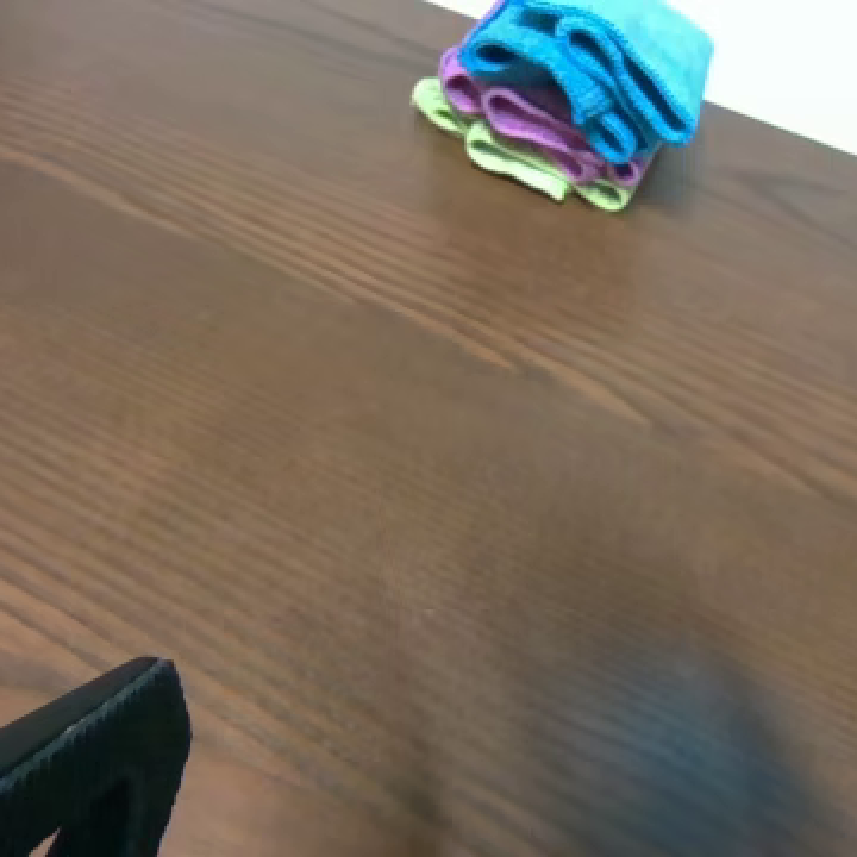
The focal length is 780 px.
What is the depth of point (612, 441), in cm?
31.3
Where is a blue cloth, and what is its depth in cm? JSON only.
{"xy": [620, 51], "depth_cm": 35.4}
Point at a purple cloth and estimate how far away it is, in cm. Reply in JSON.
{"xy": [524, 115], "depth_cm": 40.3}
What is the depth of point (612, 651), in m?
0.25
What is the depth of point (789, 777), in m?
0.23
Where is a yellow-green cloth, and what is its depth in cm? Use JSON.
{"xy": [505, 158], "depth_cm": 42.3}
